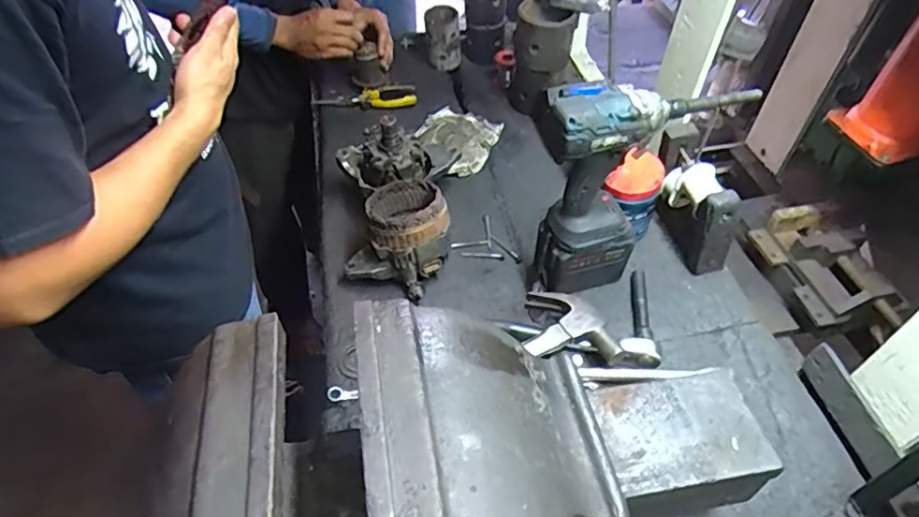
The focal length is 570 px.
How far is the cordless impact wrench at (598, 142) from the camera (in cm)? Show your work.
Edges: (538, 99), (760, 99)
Physical span across the view ≈ 27.9 cm
Span in pixels = 760 − 538 = 222 px
Distance from the camera = focal length × physical span / span in pixels = 570 × 27.9 / 222 = 71.6 cm
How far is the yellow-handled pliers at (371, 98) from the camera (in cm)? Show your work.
Edges: (311, 102), (417, 95)
Physical span across the view ≈ 20.4 cm
Span in pixels = √((417 − 311)² + (102 − 95)²) = 106 px
Distance from the camera = focal length × physical span / span in pixels = 570 × 20.4 / 106 = 109.7 cm
